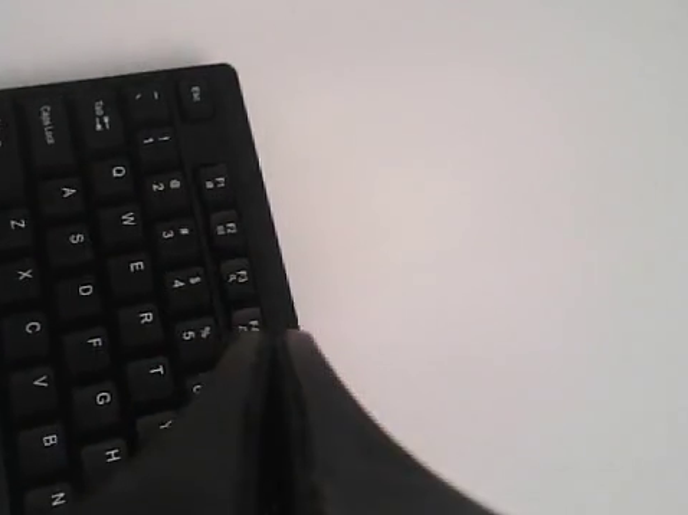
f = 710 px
> Checking alignment with the keyboard seen at (72, 249): does the arm go left or right?
A. right
B. left
B
> How far forward must the end effector still travel before its fingertips draw level with the keyboard seen at (72, 249)?
A. 2.4 inches
B. 11.5 inches
C. 1.1 inches
D. 5.3 inches
D
